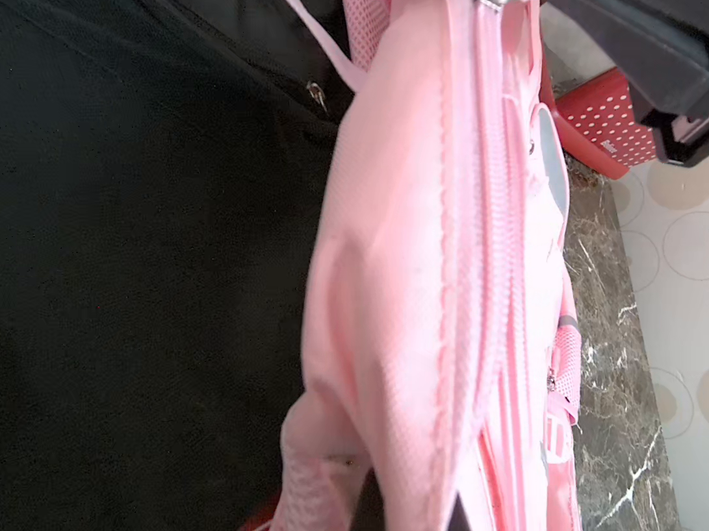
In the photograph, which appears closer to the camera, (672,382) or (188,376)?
(188,376)

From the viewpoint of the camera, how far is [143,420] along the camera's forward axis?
0.498 ft

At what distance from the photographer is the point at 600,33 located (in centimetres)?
10.2

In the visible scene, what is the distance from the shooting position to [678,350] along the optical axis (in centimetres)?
65.4

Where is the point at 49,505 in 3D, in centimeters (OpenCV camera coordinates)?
(-7.9, 5.9, 13.0)

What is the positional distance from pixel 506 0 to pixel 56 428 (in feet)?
0.523

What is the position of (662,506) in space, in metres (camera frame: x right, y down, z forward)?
(0.418, 0.304, 0.557)

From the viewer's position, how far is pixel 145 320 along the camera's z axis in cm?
16.2

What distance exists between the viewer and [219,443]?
0.546 ft

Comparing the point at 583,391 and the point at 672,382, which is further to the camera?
the point at 672,382

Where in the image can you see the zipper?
(492, 255)

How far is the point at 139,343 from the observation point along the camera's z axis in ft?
0.520

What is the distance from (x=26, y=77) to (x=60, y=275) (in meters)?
0.064

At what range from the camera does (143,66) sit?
0.592 feet

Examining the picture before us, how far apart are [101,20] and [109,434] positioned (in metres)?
0.138

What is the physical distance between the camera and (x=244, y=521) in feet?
0.549

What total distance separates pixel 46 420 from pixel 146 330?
3.6 centimetres

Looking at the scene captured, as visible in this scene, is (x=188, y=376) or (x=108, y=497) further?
(x=188, y=376)
